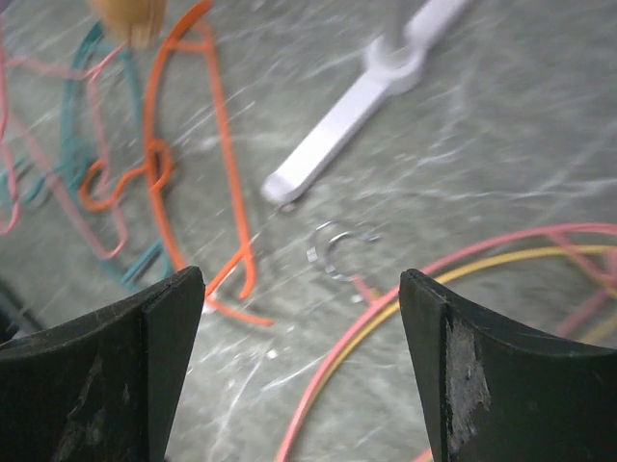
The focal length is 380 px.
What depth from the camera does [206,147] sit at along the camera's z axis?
416 millimetres

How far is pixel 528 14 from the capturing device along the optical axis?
1.274ft

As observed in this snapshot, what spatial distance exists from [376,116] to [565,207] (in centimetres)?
19.6

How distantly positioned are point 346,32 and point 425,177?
0.192 meters

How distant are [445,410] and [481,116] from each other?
34.4 centimetres

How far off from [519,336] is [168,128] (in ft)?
1.424

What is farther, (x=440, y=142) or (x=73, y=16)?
(x=73, y=16)

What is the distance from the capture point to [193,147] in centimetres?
41.9

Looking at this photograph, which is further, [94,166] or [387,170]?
[94,166]

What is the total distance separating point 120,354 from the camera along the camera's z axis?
85mm

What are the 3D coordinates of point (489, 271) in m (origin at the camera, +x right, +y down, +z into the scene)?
(0.155, 0.039, 0.337)

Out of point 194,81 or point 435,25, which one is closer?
point 435,25

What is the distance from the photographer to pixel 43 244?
42.5 cm

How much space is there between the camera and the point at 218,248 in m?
0.387

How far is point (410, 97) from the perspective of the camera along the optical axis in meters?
0.390

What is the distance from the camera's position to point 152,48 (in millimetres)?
462

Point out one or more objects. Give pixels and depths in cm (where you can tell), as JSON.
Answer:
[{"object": "metal hook", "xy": [331, 244], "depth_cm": 36.8}, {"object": "pink hanger", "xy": [350, 333]}]

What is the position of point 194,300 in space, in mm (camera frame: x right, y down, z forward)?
(-44, 26, 138)
